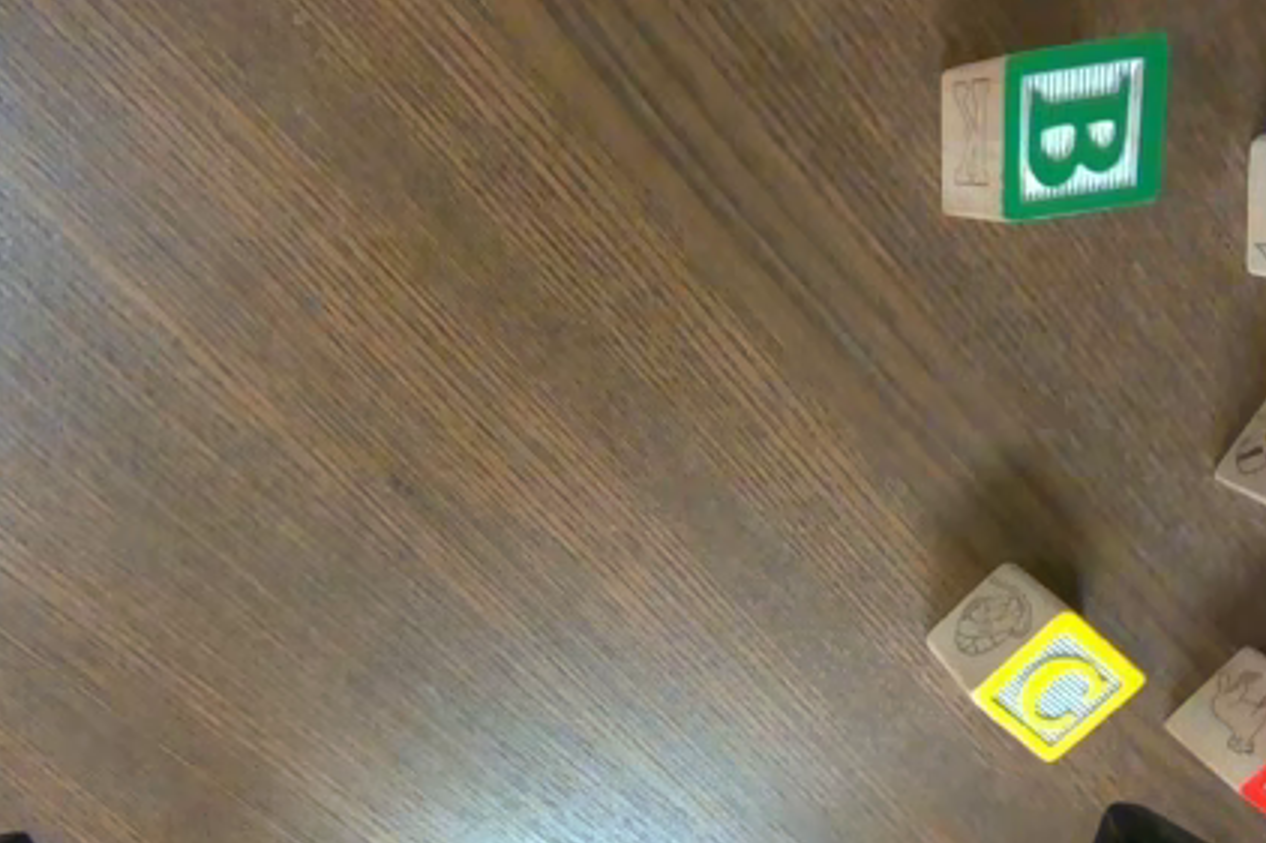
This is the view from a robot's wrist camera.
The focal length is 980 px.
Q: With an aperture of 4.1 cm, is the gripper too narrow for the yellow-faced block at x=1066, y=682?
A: no
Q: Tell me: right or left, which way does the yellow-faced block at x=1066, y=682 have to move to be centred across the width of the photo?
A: left
